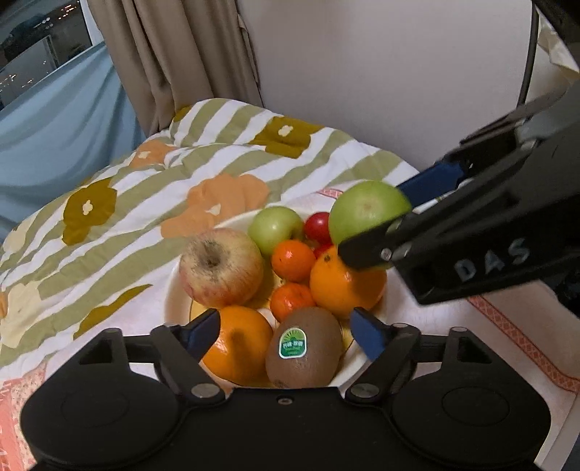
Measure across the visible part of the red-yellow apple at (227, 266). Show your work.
Actual span ~ 7.3 cm
Opposite edges: (179, 272), (264, 263)
Span in the image = sqrt((264 - 179)**2 + (272 - 263)**2) = 85 px
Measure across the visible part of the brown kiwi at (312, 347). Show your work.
Actual span ~ 4.9 cm
Opposite edges: (268, 347), (342, 347)
Span in the image = 342 - 268 = 74 px
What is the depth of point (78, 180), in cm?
104.1
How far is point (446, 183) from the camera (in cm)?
13.3
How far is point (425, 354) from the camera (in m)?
0.088
